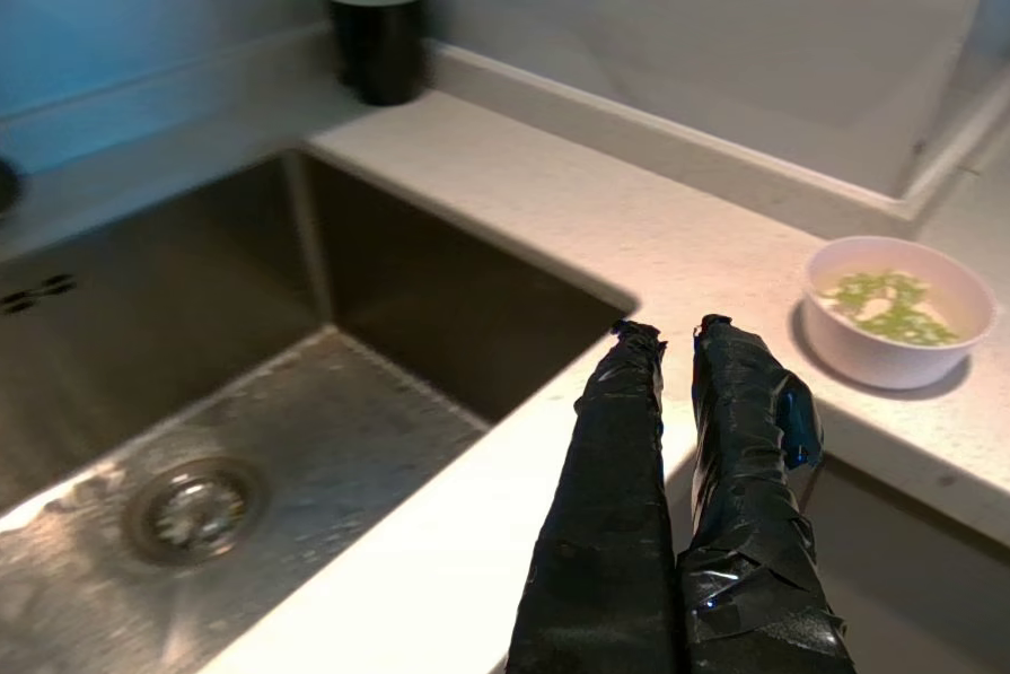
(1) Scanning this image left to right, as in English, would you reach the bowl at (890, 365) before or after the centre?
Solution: After.
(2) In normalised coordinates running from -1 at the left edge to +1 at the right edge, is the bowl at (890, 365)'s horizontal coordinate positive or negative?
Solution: Positive.
